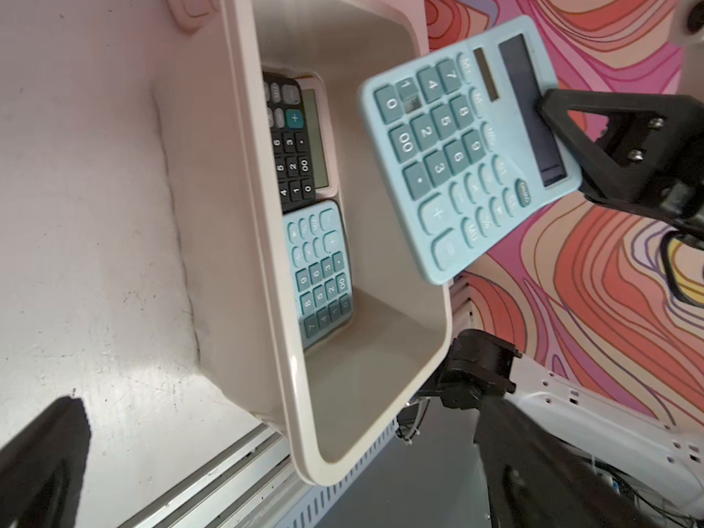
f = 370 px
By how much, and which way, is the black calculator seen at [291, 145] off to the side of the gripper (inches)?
left by 0.4
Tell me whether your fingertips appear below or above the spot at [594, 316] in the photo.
below
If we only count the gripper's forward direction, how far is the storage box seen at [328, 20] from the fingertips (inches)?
9.5
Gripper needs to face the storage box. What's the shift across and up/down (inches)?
right by 0.7; up by 3.2
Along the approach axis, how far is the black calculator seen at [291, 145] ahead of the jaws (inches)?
10.8
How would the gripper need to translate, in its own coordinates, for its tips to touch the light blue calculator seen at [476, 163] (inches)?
right by 4.3; up by 0.3; forward by 6.3
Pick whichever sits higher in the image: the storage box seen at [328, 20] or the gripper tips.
the storage box seen at [328, 20]
